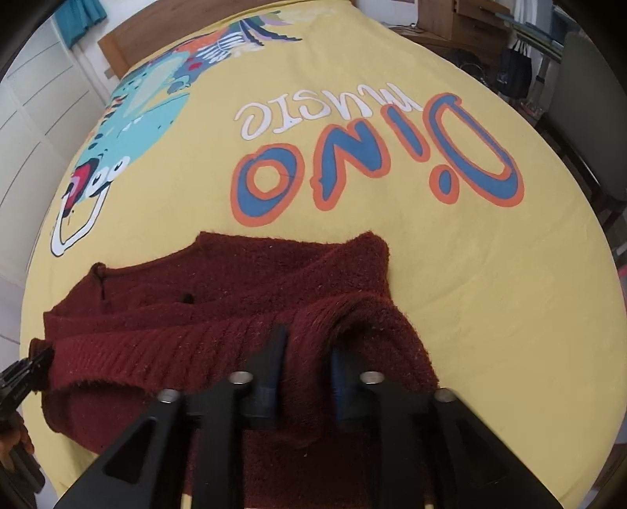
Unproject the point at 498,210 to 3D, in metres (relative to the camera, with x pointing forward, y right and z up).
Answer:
(0.183, 0.191, 0.058)

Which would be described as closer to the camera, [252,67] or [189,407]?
[189,407]

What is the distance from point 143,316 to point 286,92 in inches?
15.17

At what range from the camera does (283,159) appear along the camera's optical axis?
24.7 centimetres

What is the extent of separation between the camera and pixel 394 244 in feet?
0.618

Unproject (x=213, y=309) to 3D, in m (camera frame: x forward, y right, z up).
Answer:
(0.175, -0.074, -0.032)

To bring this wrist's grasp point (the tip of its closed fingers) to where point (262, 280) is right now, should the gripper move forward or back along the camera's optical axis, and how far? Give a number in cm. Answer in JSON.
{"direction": "forward", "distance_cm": 5.4}

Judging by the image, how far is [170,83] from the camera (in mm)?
537

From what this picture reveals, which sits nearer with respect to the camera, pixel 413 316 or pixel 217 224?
pixel 413 316

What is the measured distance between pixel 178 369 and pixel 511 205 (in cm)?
32.6

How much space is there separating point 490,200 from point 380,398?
0.232m

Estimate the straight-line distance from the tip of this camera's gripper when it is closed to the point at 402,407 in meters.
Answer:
0.073

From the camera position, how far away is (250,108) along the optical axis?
31.7 centimetres

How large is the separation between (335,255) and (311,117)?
0.223 m

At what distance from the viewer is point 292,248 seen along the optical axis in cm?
18.6

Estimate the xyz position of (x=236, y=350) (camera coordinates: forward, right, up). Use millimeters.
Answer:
(125, -40, -46)

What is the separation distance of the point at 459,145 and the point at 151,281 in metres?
0.381

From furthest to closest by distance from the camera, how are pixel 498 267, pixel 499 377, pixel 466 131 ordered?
pixel 466 131, pixel 498 267, pixel 499 377

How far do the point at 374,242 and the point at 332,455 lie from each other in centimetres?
14.7

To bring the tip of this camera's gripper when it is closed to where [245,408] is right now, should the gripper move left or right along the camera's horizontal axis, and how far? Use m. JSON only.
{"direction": "left", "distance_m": 0.022}

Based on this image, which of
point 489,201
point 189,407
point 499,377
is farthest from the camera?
point 489,201

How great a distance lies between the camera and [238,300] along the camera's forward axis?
17.6 cm

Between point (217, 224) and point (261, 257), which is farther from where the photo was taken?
point (217, 224)

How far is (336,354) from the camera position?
0.096 meters

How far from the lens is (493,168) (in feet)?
0.674

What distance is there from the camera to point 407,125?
0.248 meters

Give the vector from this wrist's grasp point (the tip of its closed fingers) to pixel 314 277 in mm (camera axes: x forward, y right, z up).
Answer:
(35, 2, 30)
